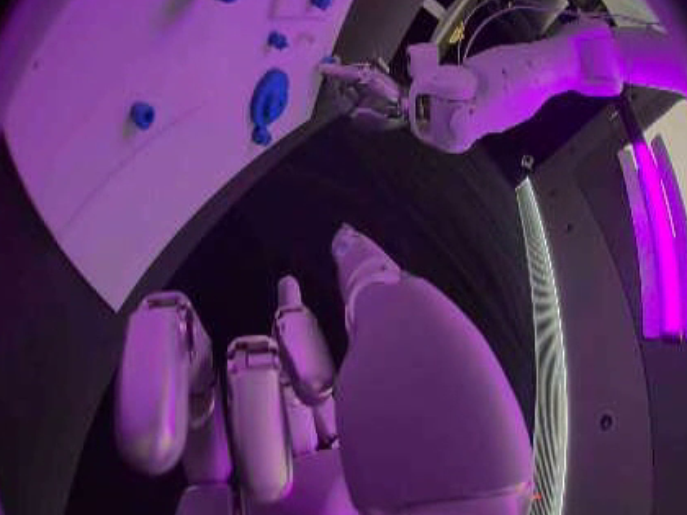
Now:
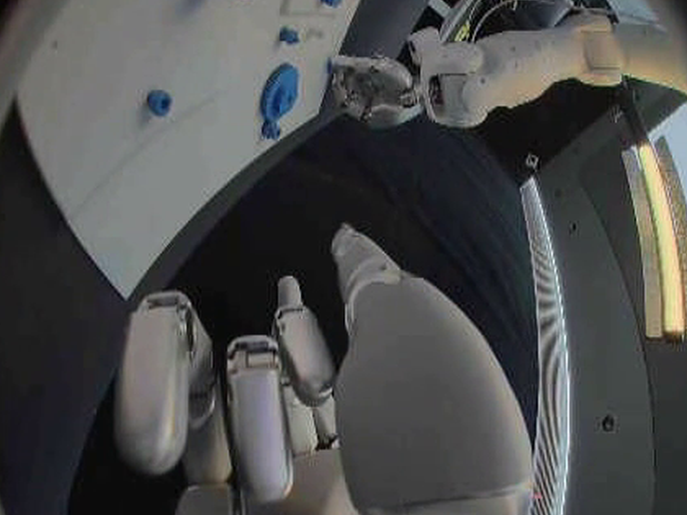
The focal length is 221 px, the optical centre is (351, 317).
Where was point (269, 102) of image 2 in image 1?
[258, 107]
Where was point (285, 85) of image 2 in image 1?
[275, 91]
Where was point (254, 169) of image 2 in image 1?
[245, 175]
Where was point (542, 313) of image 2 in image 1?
[538, 315]
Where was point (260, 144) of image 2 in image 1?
[251, 150]
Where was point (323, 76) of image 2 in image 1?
[314, 80]
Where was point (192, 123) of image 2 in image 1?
[179, 132]
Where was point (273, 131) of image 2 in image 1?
[264, 137]
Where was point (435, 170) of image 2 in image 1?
[431, 173]
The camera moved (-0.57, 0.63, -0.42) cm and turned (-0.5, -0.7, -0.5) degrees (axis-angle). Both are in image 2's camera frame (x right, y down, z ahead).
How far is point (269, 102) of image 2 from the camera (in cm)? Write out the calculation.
Match in image 1: (258, 107)
Lens distortion: too large to triangulate
Depth ≈ 19.7 cm
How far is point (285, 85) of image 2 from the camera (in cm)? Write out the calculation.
Match in image 1: (275, 91)
Lens distortion: too large to triangulate
Depth ≈ 19.7 cm
